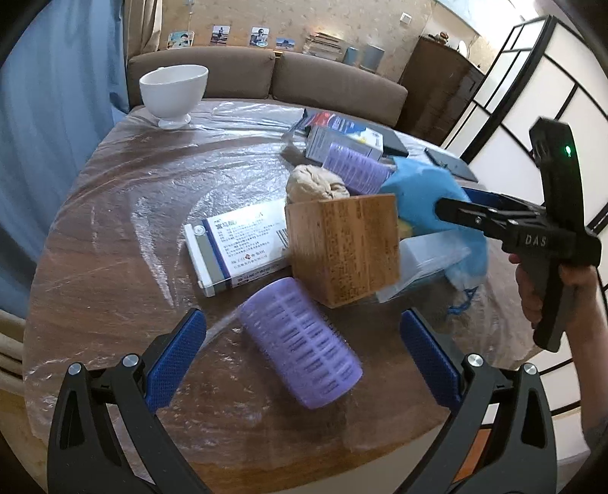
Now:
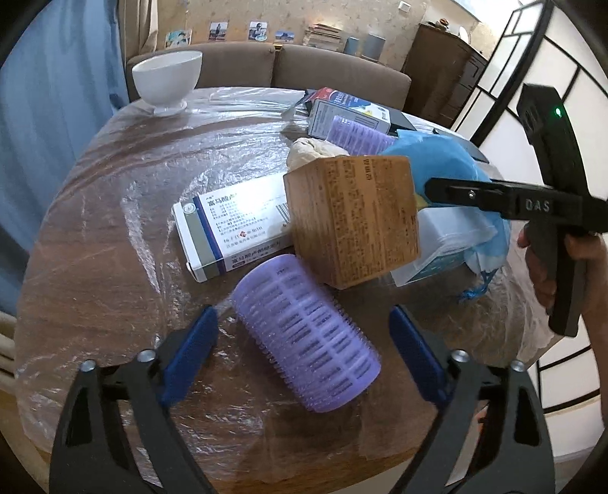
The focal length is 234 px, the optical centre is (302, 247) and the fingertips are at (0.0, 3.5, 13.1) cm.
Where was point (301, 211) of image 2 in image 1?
[300, 242]
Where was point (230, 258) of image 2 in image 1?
[236, 278]
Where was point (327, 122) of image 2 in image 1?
[324, 147]
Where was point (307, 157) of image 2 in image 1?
[306, 187]
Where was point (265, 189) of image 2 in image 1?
[267, 214]
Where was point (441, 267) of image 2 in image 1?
[422, 287]
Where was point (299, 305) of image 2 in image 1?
[298, 321]
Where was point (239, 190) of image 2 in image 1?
[244, 215]
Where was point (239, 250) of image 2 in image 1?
[244, 271]
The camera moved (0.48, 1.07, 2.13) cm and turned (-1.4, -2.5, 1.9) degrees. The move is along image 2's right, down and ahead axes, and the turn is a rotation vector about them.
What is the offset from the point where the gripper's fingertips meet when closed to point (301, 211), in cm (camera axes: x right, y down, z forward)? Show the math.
In image 1: (300, 242)
Lens distortion: small
Corrected for the turn = (300, 242) rotated by (1.4, 2.5, -1.9) degrees = (310, 236)
Disparity in y = 236 - 211 = 25 px
Pixels from centre = 236 - 247 = -11 px
Depth = (focal length * move down - pixels from centre * move ahead) / disparity = (234 * 1.07 - (-11) * 2.13) / 25 = (250.38 - (-23.43)) / 25 = 273.81 / 25 = 11.0 cm
Right of the camera = (x - centre x) * depth / focal length = (301 - 302) * 11.0 / 234 = 0.0 cm
Down from the camera = (y - centre y) * depth / focal length = (211 - 247) * 11.0 / 234 = -1.7 cm
From the fingertips = (right, down, depth) - fingertips = (0.0, -1.7, 11.0) - (0.0, 3.5, 13.1) = (0.0, -5.2, -2.1) cm
Between the fingers? no
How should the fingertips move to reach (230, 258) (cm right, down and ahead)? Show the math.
In image 1: (236, 278)
Lens distortion: small
Corrected for the turn = (236, 278) rotated by (1.4, 2.5, -1.9) degrees = (248, 274)
Disparity in x = 248 - 230 = 18 px
Pixels from centre = 248 - 302 = -54 px
Depth = (focal length * move right - pixels from centre * move ahead) / disparity = (234 * 0.48 - (-54) * 2.13) / 18 = (112.32 - (-115.02)) / 18 = 227.34 / 18 = 12.6 cm
Right of the camera = (x - centre x) * depth / focal length = (230 - 302) * 12.6 / 234 = -3.9 cm
Down from the camera = (y - centre y) * depth / focal length = (258 - 247) * 12.6 / 234 = 0.6 cm
From the fingertips = (right, down, depth) - fingertips = (-3.9, 0.6, 12.6) - (0.0, 3.5, 13.1) = (-3.9, -2.9, -0.5) cm
Between the fingers? no
